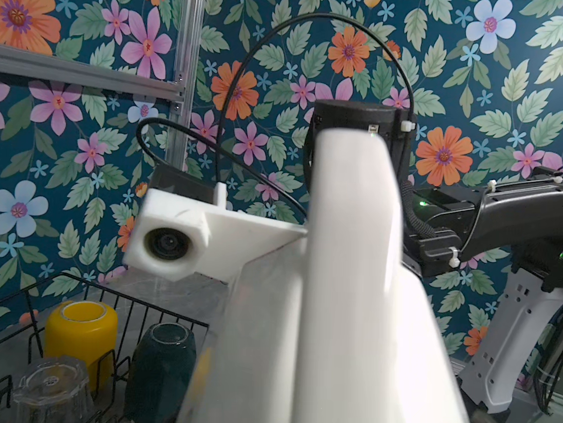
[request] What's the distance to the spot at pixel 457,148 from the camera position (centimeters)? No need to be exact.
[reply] 68 cm from the camera.
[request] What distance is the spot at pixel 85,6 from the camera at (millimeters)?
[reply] I'd say 611 mm.
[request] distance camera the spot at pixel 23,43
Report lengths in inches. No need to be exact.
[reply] The depth is 21 in.
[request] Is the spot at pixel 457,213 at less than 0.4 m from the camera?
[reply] Yes.
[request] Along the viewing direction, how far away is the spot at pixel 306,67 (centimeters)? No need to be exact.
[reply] I'd estimate 76 cm.
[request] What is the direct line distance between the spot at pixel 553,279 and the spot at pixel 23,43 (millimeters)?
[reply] About 765 mm, straight-line.
